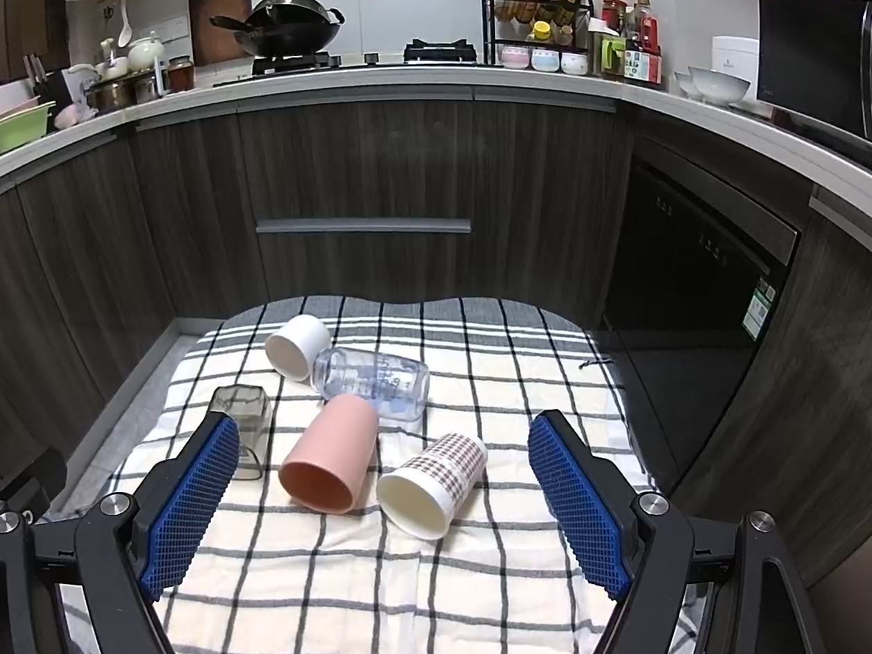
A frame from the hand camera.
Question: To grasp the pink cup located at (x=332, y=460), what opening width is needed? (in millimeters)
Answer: 71 millimeters

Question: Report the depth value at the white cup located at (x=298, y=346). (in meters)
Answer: 0.502 meters

